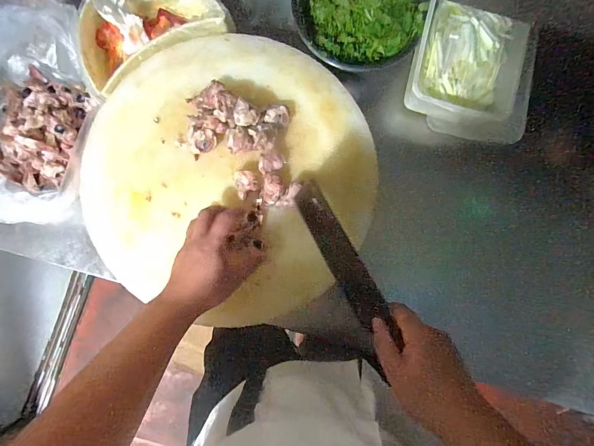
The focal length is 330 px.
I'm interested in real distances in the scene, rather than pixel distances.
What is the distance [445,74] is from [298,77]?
0.246 m

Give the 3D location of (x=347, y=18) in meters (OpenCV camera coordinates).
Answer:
(0.089, -0.359, 0.576)

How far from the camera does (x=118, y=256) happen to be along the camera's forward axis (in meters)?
0.520

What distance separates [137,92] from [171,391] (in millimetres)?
1229

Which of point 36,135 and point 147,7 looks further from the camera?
point 147,7

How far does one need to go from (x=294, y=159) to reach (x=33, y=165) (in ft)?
1.417

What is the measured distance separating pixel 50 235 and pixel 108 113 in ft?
0.739

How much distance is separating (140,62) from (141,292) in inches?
14.38

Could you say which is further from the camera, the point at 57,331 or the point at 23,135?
the point at 57,331

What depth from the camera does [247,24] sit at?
662mm

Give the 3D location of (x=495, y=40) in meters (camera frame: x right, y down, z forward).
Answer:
(0.330, -0.304, 0.544)

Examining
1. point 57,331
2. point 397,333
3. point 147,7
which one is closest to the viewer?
point 397,333

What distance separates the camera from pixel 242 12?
0.649m

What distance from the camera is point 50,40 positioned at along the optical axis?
0.542 meters

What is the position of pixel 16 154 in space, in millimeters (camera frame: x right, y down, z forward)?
(-450, -111, 538)

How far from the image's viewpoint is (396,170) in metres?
0.669

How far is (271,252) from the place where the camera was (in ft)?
1.716

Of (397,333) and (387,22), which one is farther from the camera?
(387,22)

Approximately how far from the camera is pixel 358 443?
0.312m

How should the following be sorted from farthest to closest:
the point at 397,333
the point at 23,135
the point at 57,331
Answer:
the point at 57,331 → the point at 23,135 → the point at 397,333

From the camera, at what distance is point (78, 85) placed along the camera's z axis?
0.585m

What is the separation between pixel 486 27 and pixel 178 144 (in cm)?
54.0

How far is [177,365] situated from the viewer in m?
1.370
